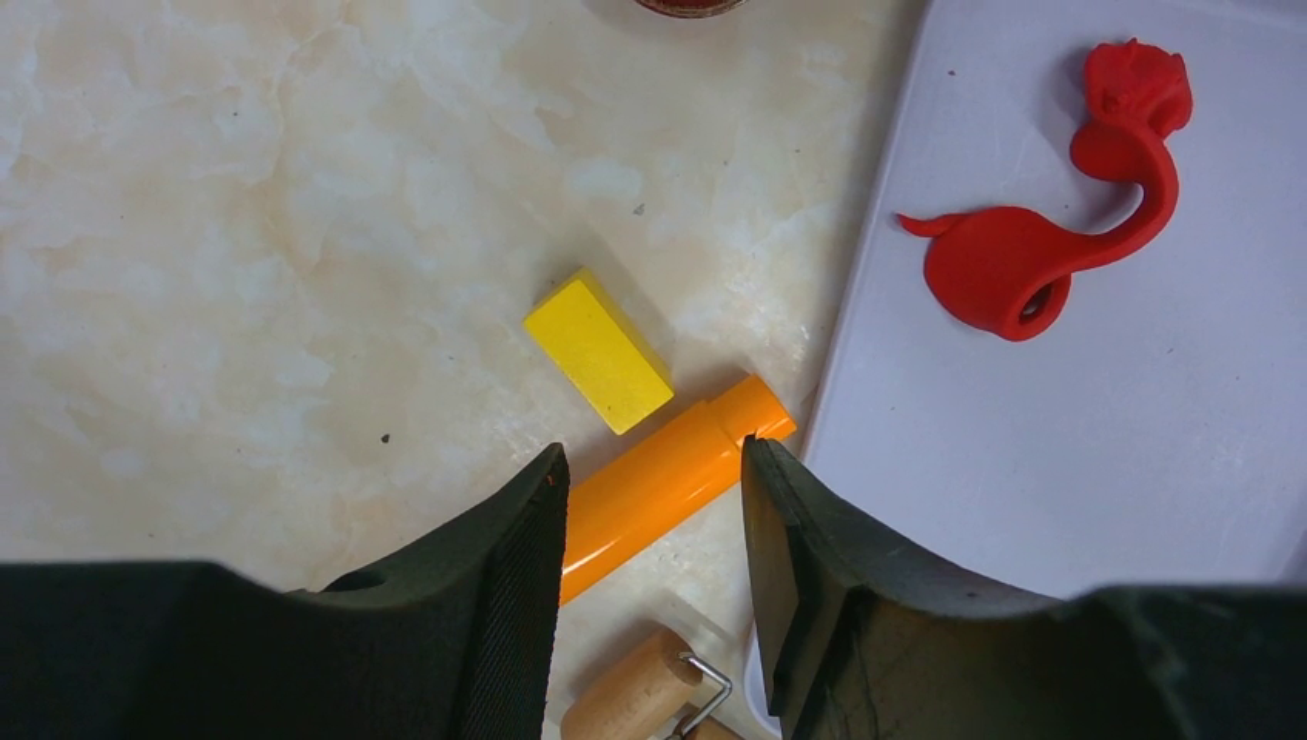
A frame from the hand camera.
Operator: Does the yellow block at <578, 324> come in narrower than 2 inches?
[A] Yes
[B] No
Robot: A
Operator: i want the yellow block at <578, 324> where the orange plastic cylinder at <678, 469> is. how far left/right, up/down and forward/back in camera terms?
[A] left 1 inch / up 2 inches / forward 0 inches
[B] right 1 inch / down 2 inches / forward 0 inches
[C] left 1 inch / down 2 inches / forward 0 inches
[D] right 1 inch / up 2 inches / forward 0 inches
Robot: B
